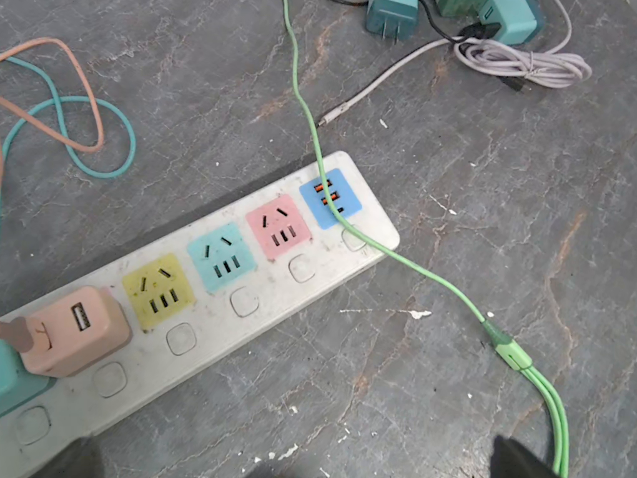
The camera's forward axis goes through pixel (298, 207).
### Express the plug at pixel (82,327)'s location in a fingertip-centered frame whose axes match the camera (x right, y down, z forward). Units: m.
(-0.102, -0.002, 0.106)

